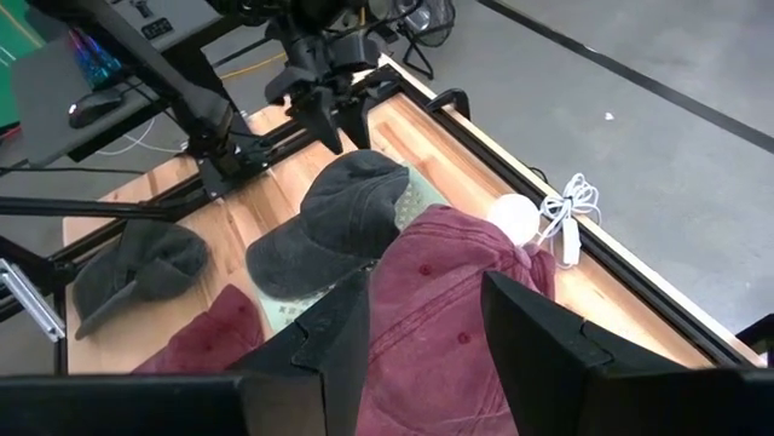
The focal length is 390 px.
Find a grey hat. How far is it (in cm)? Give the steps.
Position in the image: (331, 240)
Opposite edges: (271, 297), (399, 164)
Size in the image = √((399 - 271)² + (297 - 164)²) = 185 px
Physical size ≈ 19.9 cm
Depth = focal length · physical size / size in the image = 390 · 19.9 / 185 = 42.0 cm
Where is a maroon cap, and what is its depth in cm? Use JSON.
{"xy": [433, 389], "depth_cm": 25.0}
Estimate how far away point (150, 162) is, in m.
2.089
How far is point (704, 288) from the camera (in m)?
1.220
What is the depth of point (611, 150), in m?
1.598
